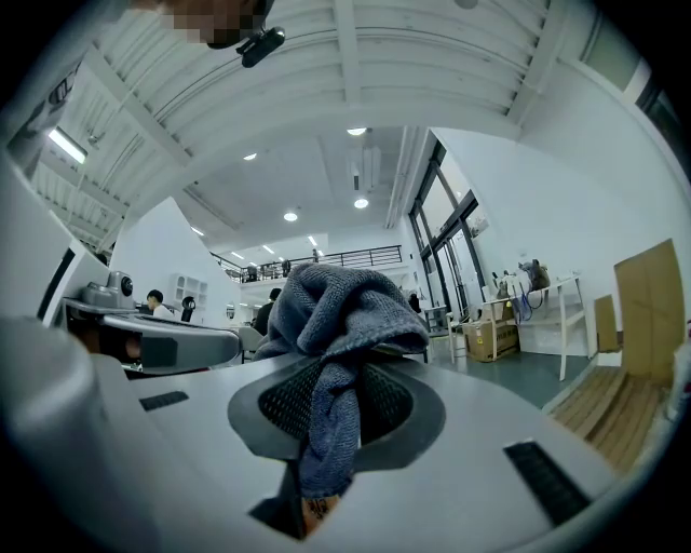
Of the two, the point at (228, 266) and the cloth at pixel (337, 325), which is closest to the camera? The cloth at pixel (337, 325), it seems.
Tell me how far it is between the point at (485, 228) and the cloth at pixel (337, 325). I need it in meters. About 3.56 m.
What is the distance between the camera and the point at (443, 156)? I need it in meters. Around 2.99 m.
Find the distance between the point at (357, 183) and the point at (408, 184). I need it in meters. roughly 1.54 m
